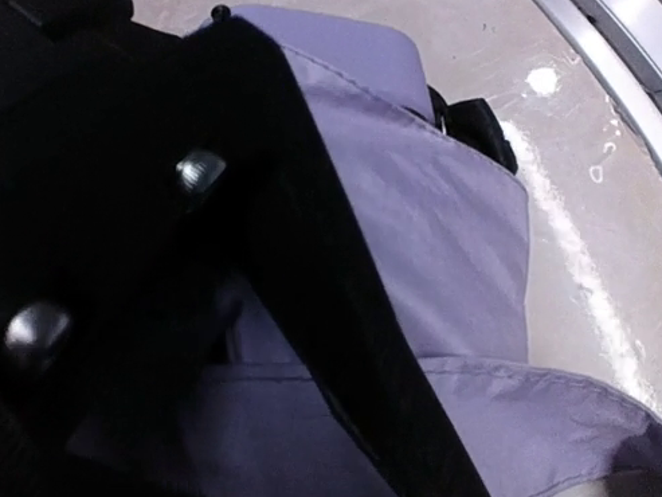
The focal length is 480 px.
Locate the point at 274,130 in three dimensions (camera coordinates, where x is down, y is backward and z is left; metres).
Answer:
(-0.015, -0.059, 0.007)

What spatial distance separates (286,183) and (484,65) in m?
0.095

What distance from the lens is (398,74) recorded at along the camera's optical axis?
0.324 feet

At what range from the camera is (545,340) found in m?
0.103

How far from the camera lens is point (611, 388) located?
90mm

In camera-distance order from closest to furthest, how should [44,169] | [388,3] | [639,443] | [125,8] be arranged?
1. [44,169]
2. [125,8]
3. [639,443]
4. [388,3]

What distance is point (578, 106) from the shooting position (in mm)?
115

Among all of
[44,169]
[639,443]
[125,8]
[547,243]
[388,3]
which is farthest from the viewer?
[388,3]

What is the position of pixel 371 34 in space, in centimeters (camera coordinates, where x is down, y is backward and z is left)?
(-4.7, -9.8, -0.9)

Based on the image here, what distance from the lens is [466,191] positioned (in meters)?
0.100

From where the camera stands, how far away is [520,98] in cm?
12.0

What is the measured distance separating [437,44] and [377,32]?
4.2cm

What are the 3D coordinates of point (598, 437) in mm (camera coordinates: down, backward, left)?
(42, -90, -61)

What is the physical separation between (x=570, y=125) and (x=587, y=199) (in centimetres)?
2.1

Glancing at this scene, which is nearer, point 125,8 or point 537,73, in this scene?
point 125,8

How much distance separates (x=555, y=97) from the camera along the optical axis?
0.385ft

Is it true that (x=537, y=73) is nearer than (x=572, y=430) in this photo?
No

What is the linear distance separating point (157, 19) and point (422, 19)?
0.368 ft

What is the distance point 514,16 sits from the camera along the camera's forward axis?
127 mm

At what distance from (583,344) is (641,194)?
0.042 metres

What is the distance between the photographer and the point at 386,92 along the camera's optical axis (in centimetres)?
9.6
